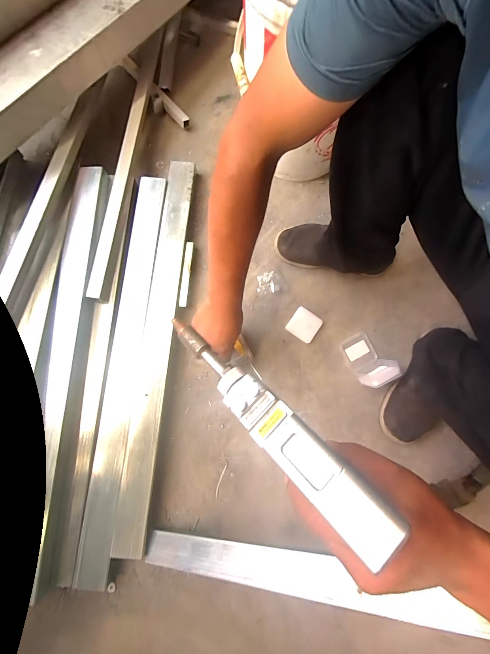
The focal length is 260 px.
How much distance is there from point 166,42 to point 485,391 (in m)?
1.063

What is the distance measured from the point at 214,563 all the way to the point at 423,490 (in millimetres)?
383

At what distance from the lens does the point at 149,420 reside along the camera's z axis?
0.512 metres

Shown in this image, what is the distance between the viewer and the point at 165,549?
0.464m

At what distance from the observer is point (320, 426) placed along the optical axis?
1.723 ft

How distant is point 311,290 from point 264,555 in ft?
1.618

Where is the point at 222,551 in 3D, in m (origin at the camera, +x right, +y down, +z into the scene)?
(-0.035, 0.357, 0.414)

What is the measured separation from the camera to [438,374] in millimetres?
456

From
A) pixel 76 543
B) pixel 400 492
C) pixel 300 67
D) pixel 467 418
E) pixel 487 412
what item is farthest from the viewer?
pixel 76 543

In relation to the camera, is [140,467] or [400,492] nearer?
[400,492]

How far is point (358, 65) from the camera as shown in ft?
0.648

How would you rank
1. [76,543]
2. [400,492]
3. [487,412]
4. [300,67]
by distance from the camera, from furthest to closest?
[76,543] → [487,412] → [300,67] → [400,492]

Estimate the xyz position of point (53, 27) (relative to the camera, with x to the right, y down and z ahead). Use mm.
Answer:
(-383, -599, 522)

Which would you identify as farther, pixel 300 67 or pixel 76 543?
pixel 76 543

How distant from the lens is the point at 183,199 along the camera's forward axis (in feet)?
2.020

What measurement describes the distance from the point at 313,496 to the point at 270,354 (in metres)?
0.415

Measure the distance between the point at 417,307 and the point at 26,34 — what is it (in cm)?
99.4

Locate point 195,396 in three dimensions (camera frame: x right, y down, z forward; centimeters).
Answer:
(-10.5, 14.8, 55.6)

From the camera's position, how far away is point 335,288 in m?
0.612

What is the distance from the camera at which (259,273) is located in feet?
1.994

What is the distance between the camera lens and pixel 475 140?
19.4cm

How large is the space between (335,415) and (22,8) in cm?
100.7

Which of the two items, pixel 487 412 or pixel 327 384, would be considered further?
pixel 327 384
